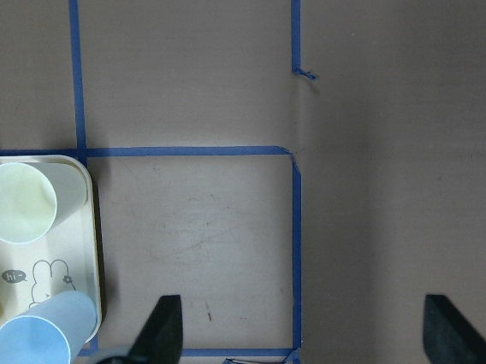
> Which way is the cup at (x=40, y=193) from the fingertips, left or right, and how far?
28cm to the left
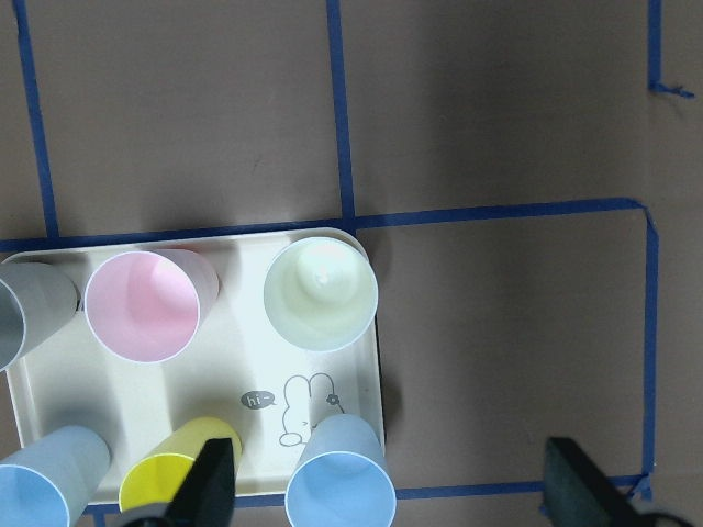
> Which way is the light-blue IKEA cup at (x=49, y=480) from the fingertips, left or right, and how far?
23cm to the left
